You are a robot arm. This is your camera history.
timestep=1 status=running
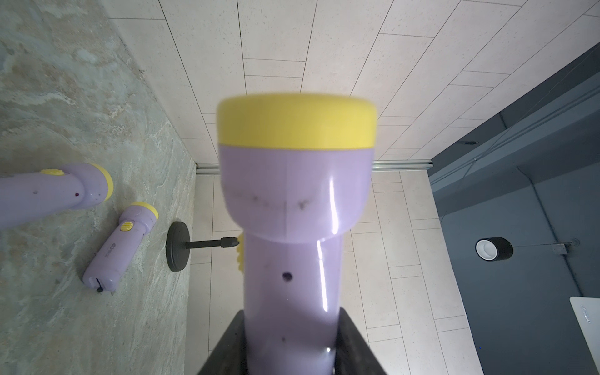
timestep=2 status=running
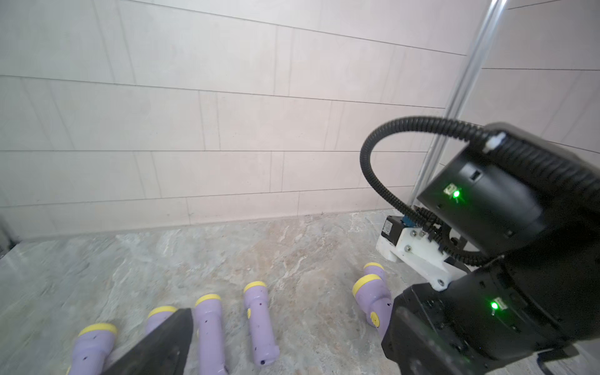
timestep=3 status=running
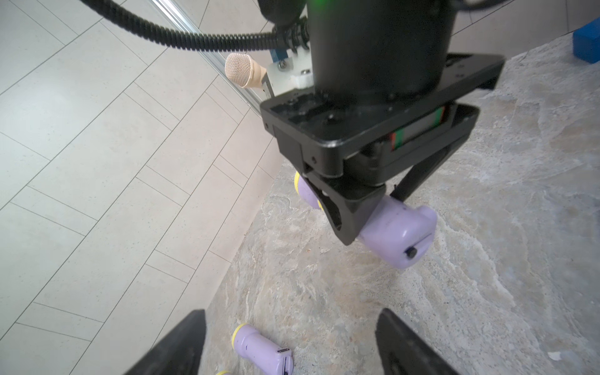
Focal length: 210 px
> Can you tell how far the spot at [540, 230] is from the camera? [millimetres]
About 195 mm
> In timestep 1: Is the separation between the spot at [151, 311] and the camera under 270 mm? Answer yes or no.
No
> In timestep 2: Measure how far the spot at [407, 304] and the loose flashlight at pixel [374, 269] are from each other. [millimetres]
About 206 mm
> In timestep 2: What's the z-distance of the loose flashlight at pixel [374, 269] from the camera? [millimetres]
About 414 mm
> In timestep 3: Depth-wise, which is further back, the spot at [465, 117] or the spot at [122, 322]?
The spot at [122, 322]
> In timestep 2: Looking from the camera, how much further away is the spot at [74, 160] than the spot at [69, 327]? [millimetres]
About 128 mm
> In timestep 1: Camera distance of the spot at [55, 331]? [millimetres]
About 211 mm
